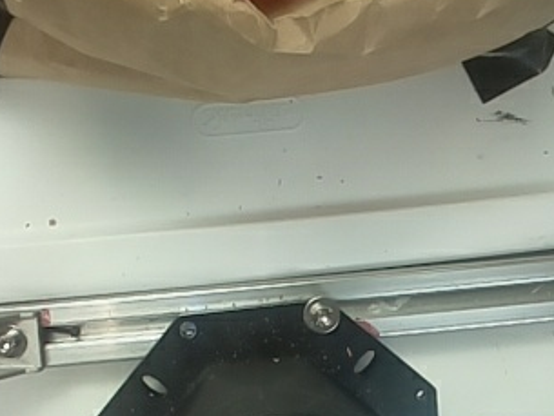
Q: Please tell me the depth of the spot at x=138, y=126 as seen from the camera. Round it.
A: 27 cm.
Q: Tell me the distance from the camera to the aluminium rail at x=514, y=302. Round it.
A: 28 cm.
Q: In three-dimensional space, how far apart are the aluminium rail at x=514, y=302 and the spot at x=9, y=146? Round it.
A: 24 cm.
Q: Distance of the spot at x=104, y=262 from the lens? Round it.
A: 26 cm.
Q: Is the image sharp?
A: No, it's somewhat soft
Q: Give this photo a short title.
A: Paper Bag Above a Metal Rail
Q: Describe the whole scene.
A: A crumpled brown paper bag lies at the top of the view on a white surface with small specks and marks. Below it, a silver metal rail runs across the photo, with a black angular plate and a bolt in front of it. A black piece is also visible by the bag at the upper right.
